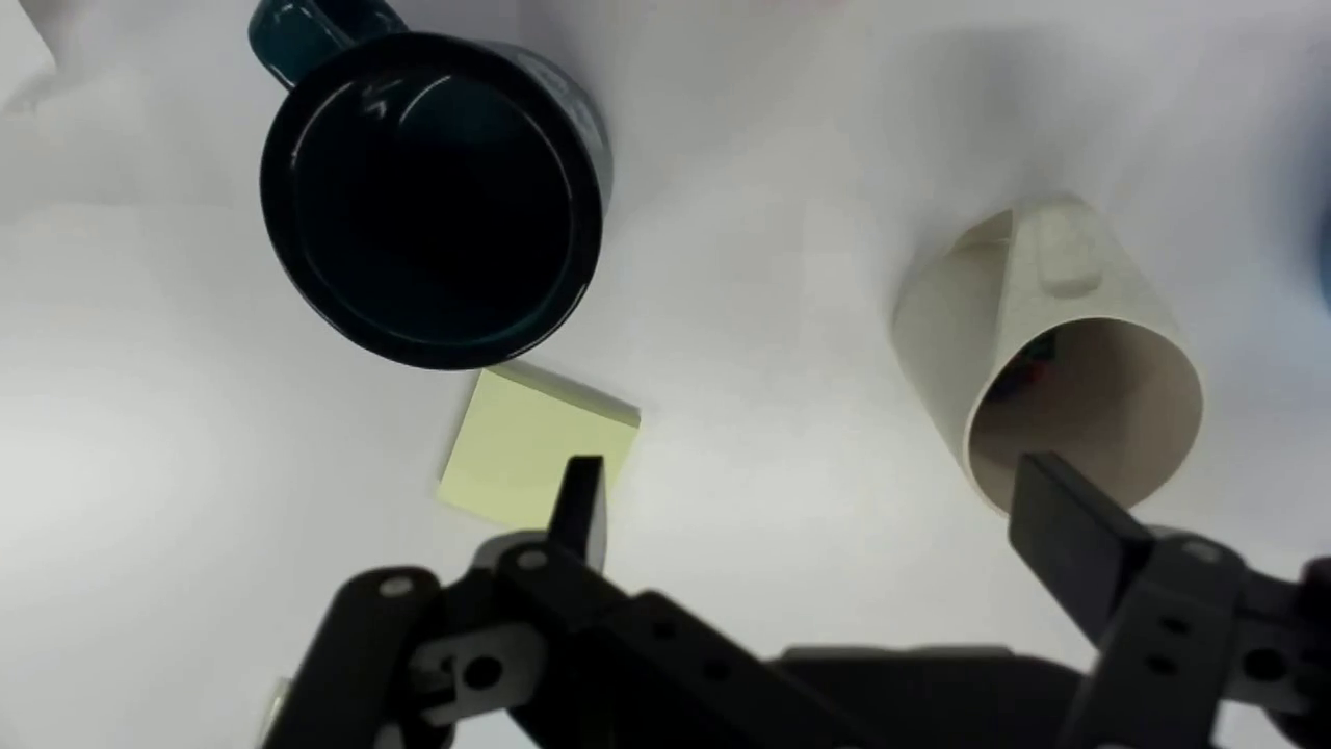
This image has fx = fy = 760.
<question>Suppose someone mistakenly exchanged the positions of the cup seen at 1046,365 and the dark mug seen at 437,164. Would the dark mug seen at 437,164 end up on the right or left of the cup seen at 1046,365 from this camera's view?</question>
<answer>right</answer>
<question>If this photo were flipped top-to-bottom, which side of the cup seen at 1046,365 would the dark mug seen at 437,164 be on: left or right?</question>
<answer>left</answer>
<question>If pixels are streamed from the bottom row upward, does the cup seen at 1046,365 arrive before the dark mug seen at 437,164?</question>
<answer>yes</answer>
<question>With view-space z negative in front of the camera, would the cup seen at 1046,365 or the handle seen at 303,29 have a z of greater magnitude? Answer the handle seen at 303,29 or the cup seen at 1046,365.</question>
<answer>the cup</answer>
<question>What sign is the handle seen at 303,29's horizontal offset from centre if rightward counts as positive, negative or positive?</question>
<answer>negative</answer>
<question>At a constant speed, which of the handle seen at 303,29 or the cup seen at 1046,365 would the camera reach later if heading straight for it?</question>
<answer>the cup</answer>
